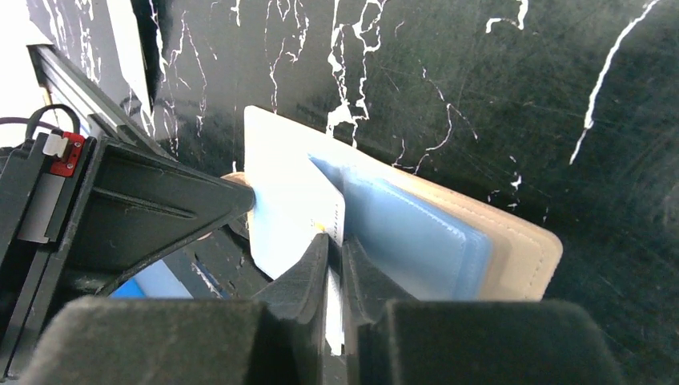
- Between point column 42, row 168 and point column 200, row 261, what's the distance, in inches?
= 7.7
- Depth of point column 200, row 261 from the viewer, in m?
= 0.321
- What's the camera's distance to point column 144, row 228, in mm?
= 167
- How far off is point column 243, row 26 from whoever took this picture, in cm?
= 17.2
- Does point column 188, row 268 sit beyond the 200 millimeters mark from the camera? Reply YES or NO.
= YES
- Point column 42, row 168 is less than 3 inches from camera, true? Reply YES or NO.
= NO
